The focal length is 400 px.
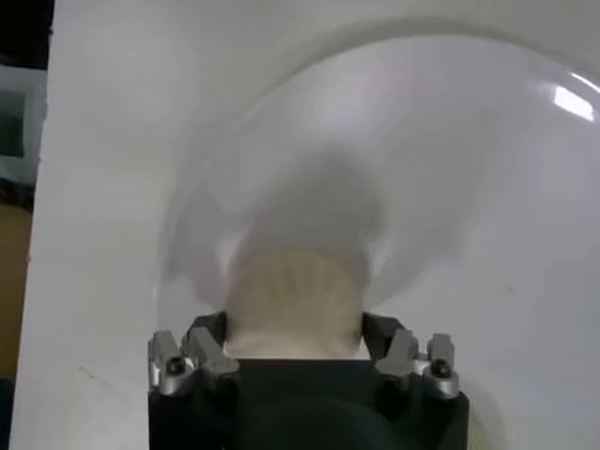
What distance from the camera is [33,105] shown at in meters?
0.707

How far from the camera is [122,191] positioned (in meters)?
0.237

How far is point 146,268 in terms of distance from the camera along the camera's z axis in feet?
0.781

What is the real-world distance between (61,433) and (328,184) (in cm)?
22.4

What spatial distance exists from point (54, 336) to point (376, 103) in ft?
0.781

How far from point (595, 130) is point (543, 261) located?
0.078 metres

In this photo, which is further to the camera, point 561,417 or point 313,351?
point 561,417

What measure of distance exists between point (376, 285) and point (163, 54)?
19.0 cm

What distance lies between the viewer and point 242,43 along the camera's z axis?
0.786 ft

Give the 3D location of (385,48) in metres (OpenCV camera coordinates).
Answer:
(0.046, -0.095, 0.218)

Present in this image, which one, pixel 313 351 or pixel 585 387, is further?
pixel 585 387

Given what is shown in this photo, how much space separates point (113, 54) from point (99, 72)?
0.045 feet

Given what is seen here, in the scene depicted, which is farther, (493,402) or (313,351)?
(493,402)

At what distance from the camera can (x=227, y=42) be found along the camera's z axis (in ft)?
0.785

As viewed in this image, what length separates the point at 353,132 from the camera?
23.3 centimetres

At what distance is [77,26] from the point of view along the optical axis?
0.769ft

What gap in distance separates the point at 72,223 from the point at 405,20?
236 millimetres

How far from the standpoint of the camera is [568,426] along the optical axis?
25.1cm

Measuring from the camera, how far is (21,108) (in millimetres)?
708

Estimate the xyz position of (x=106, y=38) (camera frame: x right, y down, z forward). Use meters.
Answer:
(-0.118, -0.113, 0.235)

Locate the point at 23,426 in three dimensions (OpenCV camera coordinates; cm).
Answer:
(-17.1, 12.4, 23.5)
